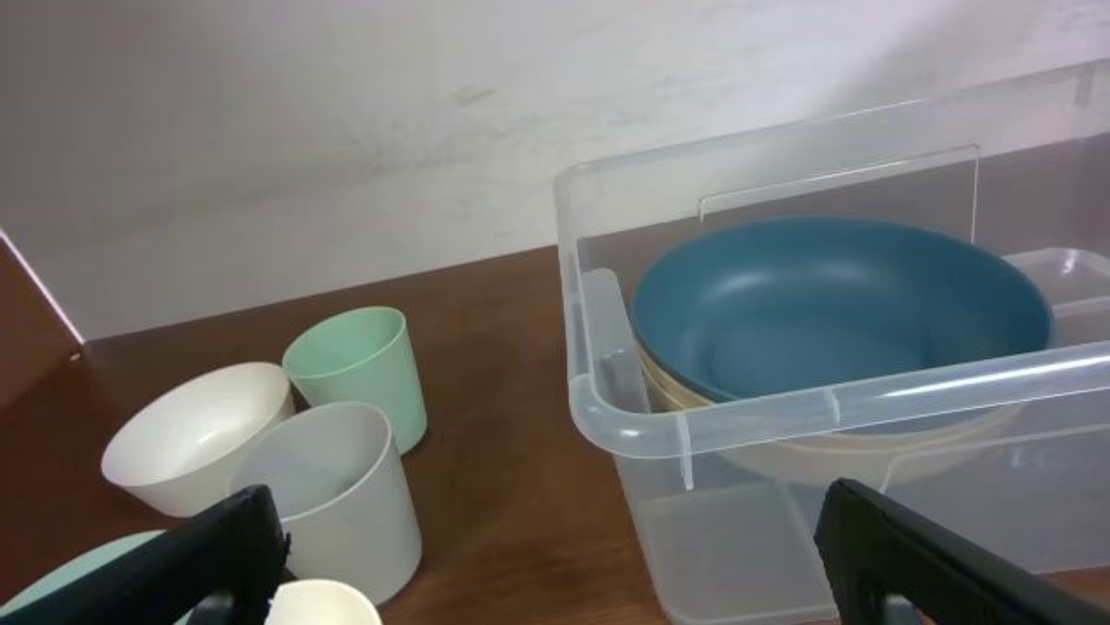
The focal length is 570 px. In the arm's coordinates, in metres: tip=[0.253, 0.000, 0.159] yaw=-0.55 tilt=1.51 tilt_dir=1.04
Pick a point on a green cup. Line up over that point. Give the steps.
Green cup: pixel (325, 356)
Going straight down, the gripper lands: below the image
Offset right in the image ~ -0.176 m
Offset up in the image ~ 0.241 m
Image right, in the arm's axes = (cos(yaw), sin(yaw)) = (cos(-0.55), sin(-0.55)) = (0.853, -0.523)
Image up, in the arm's axes = (-sin(yaw), cos(yaw)) = (0.523, 0.853)
Move = offset right * image right + offset up * image up = -0.176 * (0.853, -0.523) + 0.241 * (0.523, 0.853) = (-0.024, 0.298) m
Target = tip + move = (0.253, 0.000) + (-0.024, 0.298) = (0.229, 0.298) m
Distance to move = sqrt((-0.024)**2 + 0.298**2) = 0.299 m
Lined up before moving (within 0.02 m)? 0.299 >= 0.02, so no
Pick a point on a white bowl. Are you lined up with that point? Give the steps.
White bowl: pixel (176, 452)
Going straight down, the gripper lands: below the image
Offset right in the image ~ -0.307 m
Offset up in the image ~ 0.229 m
Image right, in the arm's axes = (cos(yaw), sin(yaw)) = (cos(-0.55), sin(-0.55)) = (0.853, -0.523)
Image up, in the arm's axes = (-sin(yaw), cos(yaw)) = (0.523, 0.853)
Move = offset right * image right + offset up * image up = -0.307 * (0.853, -0.523) + 0.229 * (0.523, 0.853) = (-0.142, 0.356) m
Target = tip + move = (0.253, 0.000) + (-0.142, 0.356) = (0.111, 0.356) m
Distance to move = sqrt((-0.142)**2 + 0.356**2) = 0.383 m
Lined up (within 0.02 m)? 0.383 >= 0.02, so no
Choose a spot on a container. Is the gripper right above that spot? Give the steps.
Container: pixel (977, 164)
Going straight down, the gripper lands: below the image
Offset right in the image ~ 0.280 m
Offset up in the image ~ 0.323 m
Image right, in the arm's axes = (cos(yaw), sin(yaw)) = (cos(-0.55), sin(-0.55)) = (0.853, -0.523)
Image up, in the arm's axes = (-sin(yaw), cos(yaw)) = (0.523, 0.853)
Move = offset right * image right + offset up * image up = 0.280 * (0.853, -0.523) + 0.323 * (0.523, 0.853) = (0.408, 0.129) m
Target = tip + move = (0.253, 0.000) + (0.408, 0.129) = (0.661, 0.129) m
Distance to move = sqrt(0.408**2 + 0.129**2) = 0.428 m
Lined up (within 0.02 m)? 0.428 >= 0.02, so no
